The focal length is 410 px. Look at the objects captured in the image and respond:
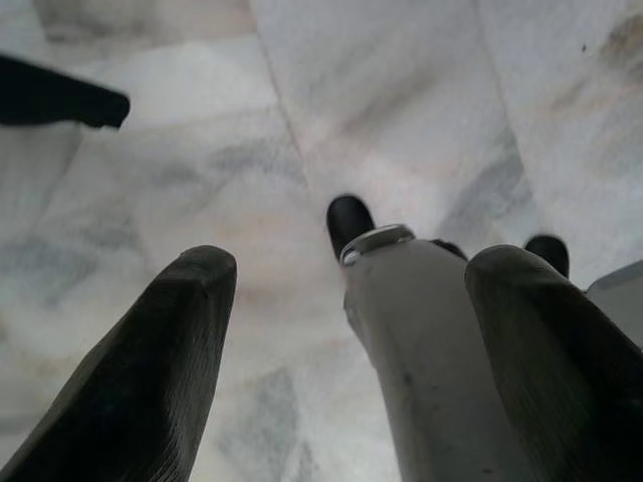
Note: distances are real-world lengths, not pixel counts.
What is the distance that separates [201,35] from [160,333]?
0.649m

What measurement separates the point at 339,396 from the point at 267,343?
13.9cm

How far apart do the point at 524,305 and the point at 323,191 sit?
550 mm

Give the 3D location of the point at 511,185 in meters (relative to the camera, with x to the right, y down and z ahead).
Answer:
(0.280, -0.085, 0.615)

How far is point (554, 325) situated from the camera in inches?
2.73

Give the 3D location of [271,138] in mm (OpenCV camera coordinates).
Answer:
(-81, -155, 613)

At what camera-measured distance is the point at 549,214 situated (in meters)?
0.618

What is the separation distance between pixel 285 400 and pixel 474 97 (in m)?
0.546

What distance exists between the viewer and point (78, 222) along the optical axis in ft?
2.092

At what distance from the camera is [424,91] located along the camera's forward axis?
605 millimetres

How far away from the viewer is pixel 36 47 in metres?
0.614

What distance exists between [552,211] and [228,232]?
0.492 m

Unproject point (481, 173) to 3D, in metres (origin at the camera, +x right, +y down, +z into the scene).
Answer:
(0.234, -0.102, 0.613)

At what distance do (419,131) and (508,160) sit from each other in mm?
141

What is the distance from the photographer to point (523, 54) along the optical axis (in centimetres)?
60.0

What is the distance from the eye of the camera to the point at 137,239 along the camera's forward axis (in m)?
0.635

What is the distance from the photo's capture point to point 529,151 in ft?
2.004

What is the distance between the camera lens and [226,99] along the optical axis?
61.1 cm
